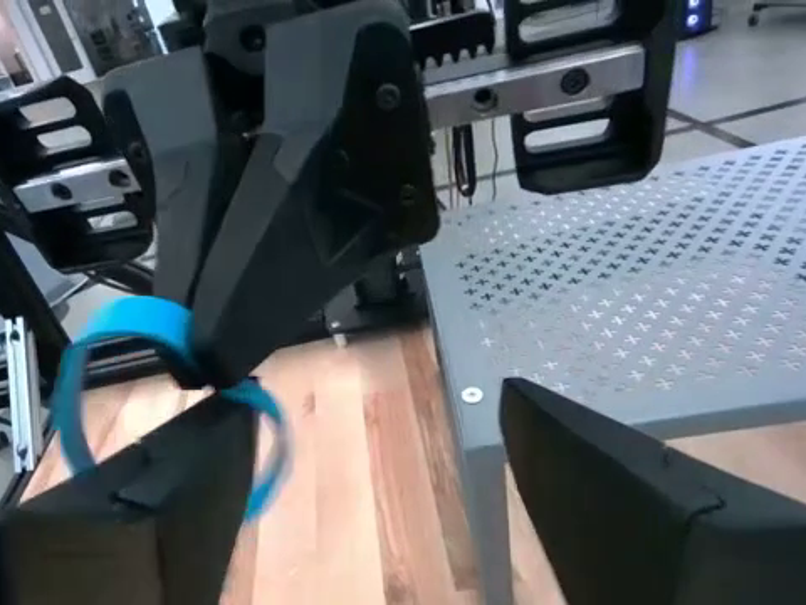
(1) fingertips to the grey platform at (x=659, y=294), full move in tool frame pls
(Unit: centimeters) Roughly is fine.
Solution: right by 16, down by 4, forward by 16
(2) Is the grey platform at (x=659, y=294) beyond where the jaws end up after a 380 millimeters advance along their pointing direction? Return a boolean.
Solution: False
